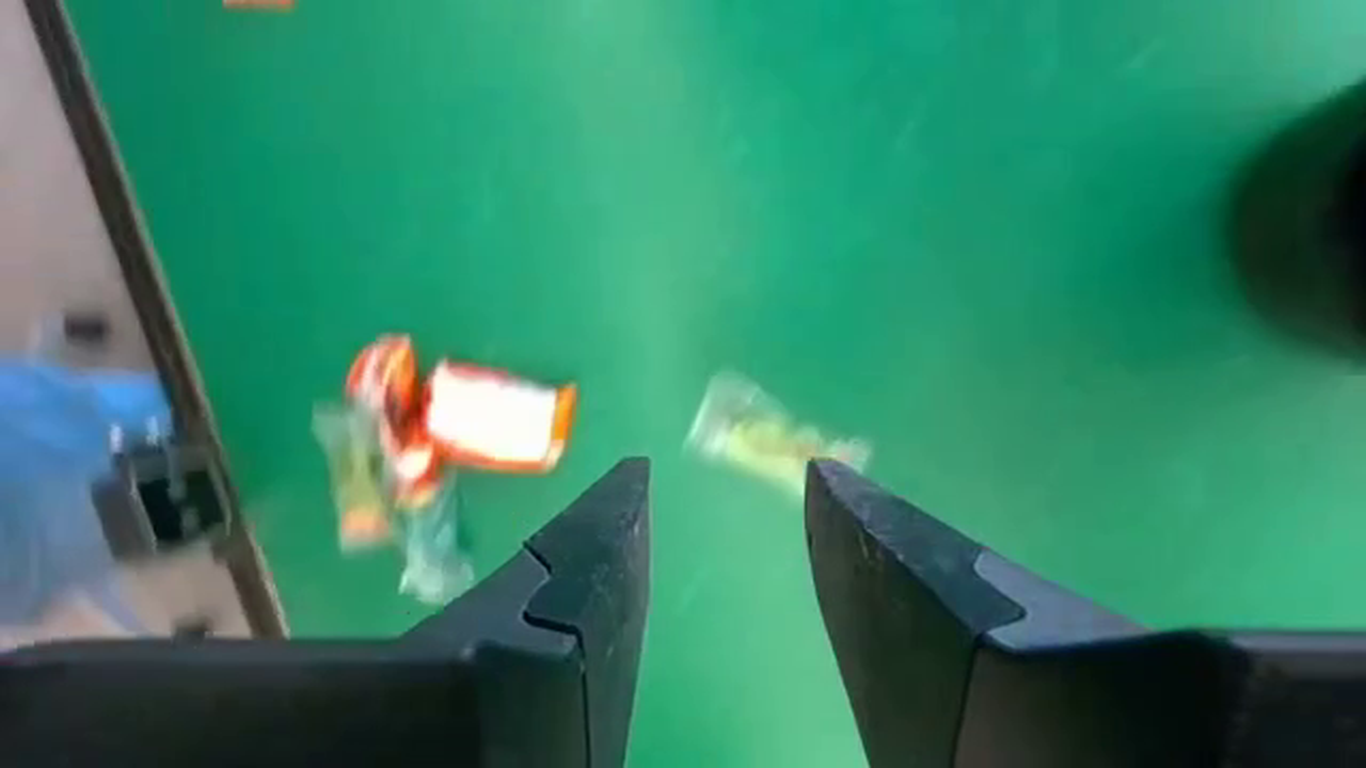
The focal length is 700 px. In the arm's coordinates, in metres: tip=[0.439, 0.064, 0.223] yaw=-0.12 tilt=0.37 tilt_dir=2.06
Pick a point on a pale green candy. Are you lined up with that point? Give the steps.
Pale green candy: pixel (771, 440)
Spot straight below the gripper: (806, 393)
Offset right in the picture ≈ -0.016 m
Offset up in the picture ≈ -0.021 m
Picture right, in the arm's axes = (cos(yaw), sin(yaw)) = (cos(-0.12), sin(-0.12)) = (0.993, -0.120)
Picture up, in the arm's axes = (-sin(yaw), cos(yaw)) = (0.120, 0.993)
Move = offset right × picture right + offset up × picture up = -0.016 × (0.993, -0.120) + (-0.021) × (0.120, 0.993) = (-0.018, -0.019) m
Goal = tip + move = (0.439, 0.064) + (-0.018, -0.019) = (0.421, 0.045) m
Distance to move = √((-0.018)² + (-0.019)²) = 0.026 m
Lined up (within 0.02 m)? 0.026 ≥ 0.02, so no
